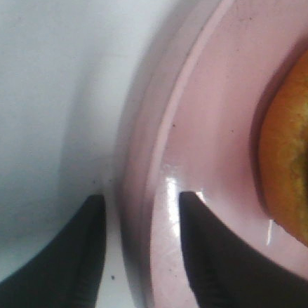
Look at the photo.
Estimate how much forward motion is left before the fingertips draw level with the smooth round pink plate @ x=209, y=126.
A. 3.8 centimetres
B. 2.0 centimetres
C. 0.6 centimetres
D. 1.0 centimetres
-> A
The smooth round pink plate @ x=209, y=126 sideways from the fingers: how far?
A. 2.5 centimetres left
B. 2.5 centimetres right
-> B
